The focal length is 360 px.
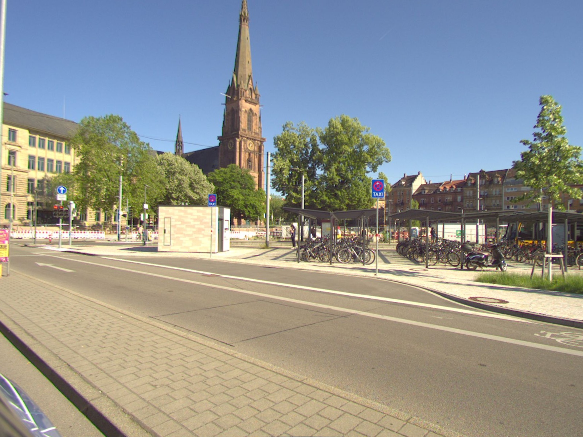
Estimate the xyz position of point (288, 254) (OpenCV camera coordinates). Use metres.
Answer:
(-0.17, 2.20, 23.19)

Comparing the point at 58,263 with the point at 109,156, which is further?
the point at 109,156

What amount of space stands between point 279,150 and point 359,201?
20308mm

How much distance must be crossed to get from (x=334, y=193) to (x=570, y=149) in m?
53.6

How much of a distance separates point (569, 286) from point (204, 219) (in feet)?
59.8

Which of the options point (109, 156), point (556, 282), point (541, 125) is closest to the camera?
point (556, 282)

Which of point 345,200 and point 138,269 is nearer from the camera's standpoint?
point 138,269

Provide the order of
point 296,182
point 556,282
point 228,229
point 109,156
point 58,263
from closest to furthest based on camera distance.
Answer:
point 556,282, point 58,263, point 228,229, point 296,182, point 109,156

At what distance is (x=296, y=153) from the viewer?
210ft

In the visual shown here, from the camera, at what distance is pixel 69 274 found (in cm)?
1225

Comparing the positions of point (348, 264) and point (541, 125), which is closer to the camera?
point (541, 125)

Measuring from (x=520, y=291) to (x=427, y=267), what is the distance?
21.5 feet

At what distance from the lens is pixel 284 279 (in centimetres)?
1146

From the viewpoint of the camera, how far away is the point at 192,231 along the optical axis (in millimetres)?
22505

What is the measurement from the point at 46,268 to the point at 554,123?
1814cm

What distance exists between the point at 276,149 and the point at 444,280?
52474 mm

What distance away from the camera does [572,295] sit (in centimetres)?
870

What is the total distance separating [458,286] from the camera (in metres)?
10.1

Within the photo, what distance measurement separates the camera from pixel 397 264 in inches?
693

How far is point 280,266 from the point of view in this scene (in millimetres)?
15528

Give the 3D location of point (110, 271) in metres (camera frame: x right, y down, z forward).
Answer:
(-6.51, 1.86, 13.40)

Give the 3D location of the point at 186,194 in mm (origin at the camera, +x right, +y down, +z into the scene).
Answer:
(-20558, -4631, 72432)

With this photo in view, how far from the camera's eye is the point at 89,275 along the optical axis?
11.9 metres
